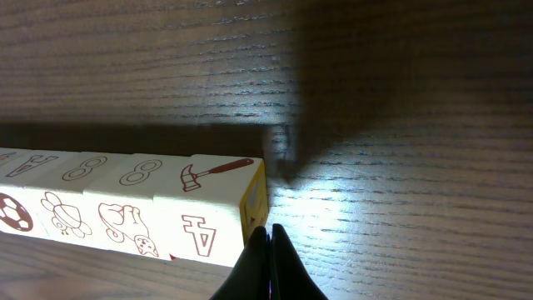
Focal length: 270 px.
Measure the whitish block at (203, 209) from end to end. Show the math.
Real size ≈ 4.2 cm
Endpoints: (156, 207), (267, 213)
Size in pixels = √((267 - 156)² + (213 - 207)²) = 111 px
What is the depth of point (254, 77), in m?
0.092
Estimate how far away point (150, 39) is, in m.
0.095
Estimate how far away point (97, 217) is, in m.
0.097
